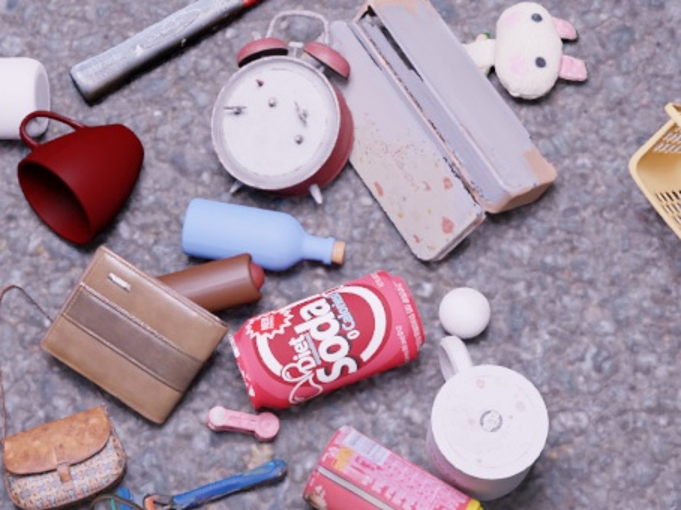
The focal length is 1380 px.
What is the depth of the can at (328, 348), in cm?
107.6
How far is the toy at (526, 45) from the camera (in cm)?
116.8
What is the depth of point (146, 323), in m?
1.07
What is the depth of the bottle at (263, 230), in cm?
112.2
